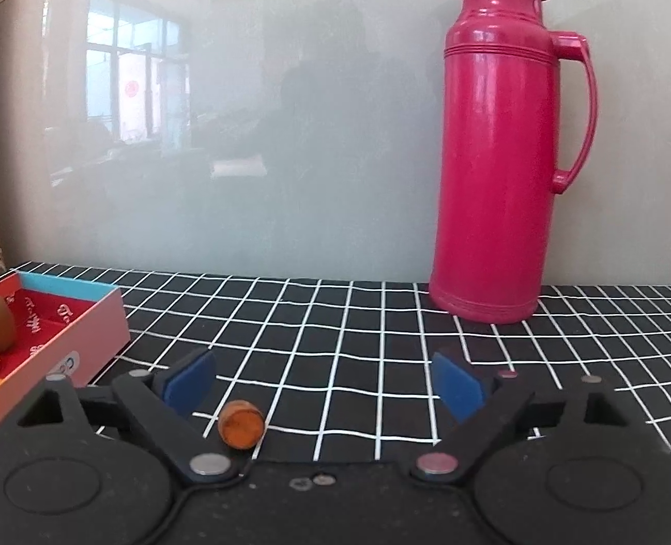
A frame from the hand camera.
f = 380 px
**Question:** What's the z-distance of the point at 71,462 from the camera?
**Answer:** 4.8 centimetres.

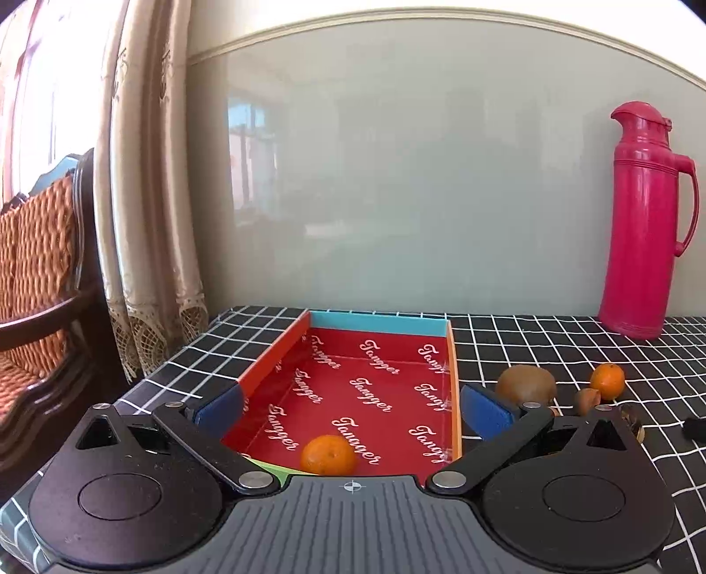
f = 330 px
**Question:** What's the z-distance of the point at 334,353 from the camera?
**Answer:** 39.9 centimetres.

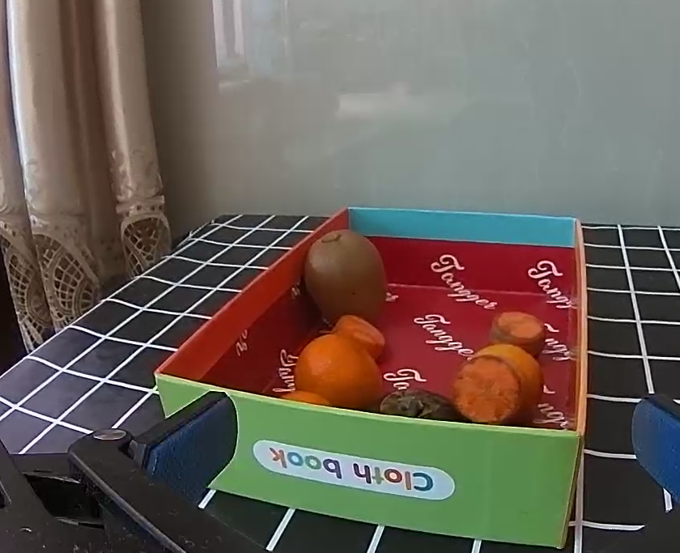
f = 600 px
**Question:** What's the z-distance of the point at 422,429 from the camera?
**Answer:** 19.5 centimetres.

